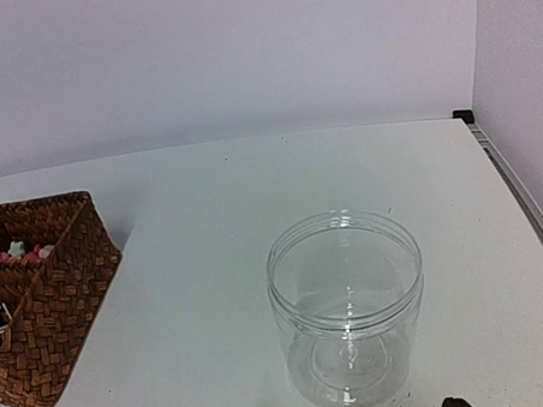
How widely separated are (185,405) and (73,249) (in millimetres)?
160

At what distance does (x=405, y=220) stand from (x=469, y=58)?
11.75 inches

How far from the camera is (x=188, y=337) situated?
12.04 inches

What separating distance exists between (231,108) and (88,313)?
0.363m

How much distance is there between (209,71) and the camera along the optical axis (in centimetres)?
55.3

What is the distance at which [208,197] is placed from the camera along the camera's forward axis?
1.520 feet

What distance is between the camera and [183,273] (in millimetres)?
367

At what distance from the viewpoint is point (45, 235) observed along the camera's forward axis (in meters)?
0.403

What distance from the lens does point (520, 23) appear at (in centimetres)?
36.3

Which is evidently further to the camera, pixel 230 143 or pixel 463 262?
pixel 230 143

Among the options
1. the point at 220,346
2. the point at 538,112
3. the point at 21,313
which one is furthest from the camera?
the point at 538,112

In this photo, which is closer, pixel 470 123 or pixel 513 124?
pixel 513 124

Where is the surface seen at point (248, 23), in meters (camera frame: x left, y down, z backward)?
(0.031, -0.238, -0.510)

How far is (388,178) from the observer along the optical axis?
1.439 ft

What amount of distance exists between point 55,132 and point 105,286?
384mm

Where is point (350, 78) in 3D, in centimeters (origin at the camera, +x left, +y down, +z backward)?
(-10.8, -17.3, -54.8)

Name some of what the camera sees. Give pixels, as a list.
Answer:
- clear open jar (346, 303)

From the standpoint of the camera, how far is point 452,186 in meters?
0.408
